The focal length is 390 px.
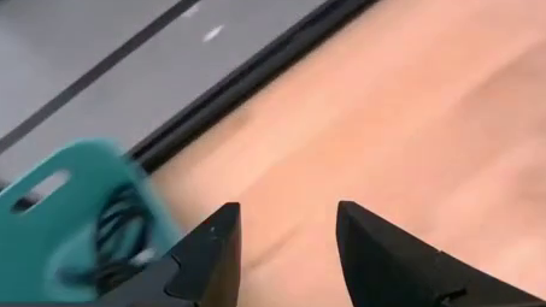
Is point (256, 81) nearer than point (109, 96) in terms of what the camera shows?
Yes

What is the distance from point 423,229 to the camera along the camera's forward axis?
0.842 feet

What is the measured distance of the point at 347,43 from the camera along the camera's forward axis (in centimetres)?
32.7

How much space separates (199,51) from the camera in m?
1.355

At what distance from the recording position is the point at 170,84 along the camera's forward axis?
1330mm

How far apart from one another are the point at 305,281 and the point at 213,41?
3.985 ft

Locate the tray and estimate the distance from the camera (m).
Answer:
(31,235), 0.284 m

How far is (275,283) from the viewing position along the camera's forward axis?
26.3 centimetres

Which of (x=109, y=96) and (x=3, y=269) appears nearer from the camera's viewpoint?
(x=3, y=269)

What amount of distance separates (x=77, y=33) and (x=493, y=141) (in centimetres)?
168.0

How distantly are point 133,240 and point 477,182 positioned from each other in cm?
24.8

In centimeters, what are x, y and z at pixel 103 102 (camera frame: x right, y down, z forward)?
(-61.5, -18.3, 137.6)

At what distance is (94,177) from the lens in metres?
0.280

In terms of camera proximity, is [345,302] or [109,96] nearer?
[345,302]

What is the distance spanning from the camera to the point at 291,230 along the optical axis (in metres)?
0.275

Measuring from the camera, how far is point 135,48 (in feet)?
4.736

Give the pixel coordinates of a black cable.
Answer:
(119, 235)

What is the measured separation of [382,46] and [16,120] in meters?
1.568

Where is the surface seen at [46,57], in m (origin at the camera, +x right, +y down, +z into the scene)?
(-0.937, -0.399, 1.554)
